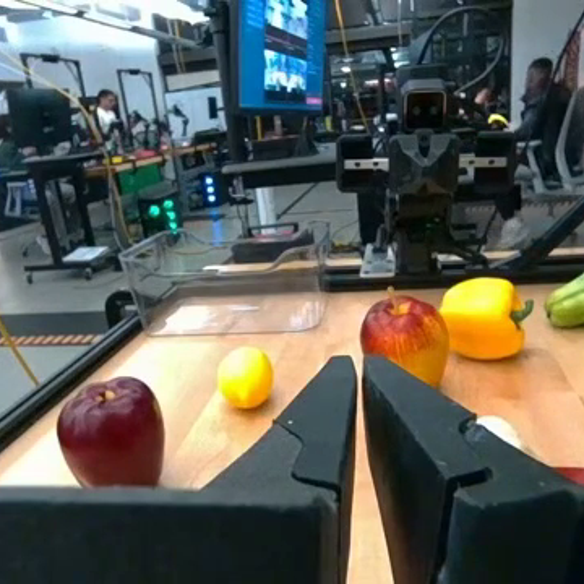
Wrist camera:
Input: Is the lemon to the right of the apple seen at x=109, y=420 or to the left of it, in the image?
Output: right
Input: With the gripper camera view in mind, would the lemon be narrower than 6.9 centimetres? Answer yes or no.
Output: yes
